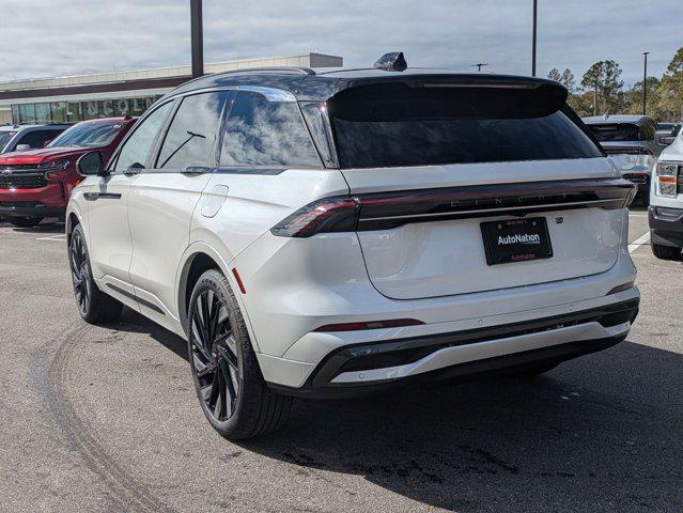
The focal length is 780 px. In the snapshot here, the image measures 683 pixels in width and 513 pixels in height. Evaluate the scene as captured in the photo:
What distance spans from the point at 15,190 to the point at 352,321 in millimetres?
11677

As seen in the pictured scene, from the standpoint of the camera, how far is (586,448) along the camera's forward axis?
3732 millimetres

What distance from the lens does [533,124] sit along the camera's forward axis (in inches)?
149

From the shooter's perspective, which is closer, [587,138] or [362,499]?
[362,499]

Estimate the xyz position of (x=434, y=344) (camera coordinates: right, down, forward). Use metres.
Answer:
(0.38, 0.36, 3.20)

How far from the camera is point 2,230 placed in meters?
14.4

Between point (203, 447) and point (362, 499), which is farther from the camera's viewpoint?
point (203, 447)

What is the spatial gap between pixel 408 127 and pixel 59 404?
260cm

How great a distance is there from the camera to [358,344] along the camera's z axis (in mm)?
3125

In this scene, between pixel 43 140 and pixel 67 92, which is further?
pixel 67 92

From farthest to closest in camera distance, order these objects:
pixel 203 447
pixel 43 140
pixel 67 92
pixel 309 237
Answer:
pixel 67 92 → pixel 43 140 → pixel 203 447 → pixel 309 237

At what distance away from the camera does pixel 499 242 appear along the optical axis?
11.1ft

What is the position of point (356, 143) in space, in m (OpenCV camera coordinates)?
(0.06, -0.47, 3.30)

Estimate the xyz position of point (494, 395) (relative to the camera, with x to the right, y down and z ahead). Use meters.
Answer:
(0.88, 0.80, 4.51)

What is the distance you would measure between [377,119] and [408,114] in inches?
6.3

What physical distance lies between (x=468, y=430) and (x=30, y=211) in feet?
36.4

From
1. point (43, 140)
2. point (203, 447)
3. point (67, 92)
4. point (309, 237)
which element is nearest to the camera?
point (309, 237)

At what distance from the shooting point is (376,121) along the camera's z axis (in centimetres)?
339

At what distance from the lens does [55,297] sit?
24.9 feet

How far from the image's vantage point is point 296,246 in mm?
3188

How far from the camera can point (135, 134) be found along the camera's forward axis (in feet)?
18.1

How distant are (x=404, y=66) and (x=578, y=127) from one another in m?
0.94

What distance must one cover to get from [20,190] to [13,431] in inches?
398
